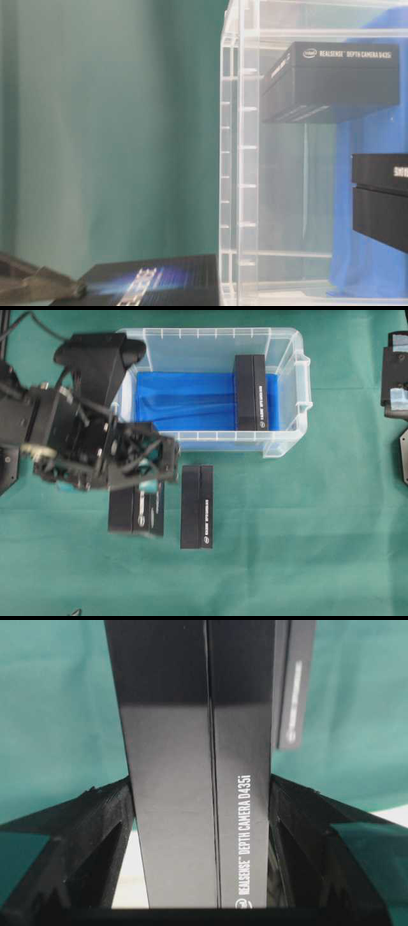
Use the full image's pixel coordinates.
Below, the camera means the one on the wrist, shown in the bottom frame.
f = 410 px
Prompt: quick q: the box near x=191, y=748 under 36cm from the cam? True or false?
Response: true

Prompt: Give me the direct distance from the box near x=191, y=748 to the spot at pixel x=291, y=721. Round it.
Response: Approximately 22cm.

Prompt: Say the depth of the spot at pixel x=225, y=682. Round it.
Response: It's roughly 14cm from the lens.

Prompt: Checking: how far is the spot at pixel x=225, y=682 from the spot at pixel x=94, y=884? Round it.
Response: Best guess: 8cm.

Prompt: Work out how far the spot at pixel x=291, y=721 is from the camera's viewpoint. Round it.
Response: The camera is 35cm from the spot at pixel x=291, y=721.

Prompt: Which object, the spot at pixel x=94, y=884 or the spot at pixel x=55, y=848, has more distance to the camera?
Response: It's the spot at pixel x=94, y=884.

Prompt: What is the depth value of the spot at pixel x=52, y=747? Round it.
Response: Close to 44cm.

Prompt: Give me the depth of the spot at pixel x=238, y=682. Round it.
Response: It's roughly 14cm from the lens.

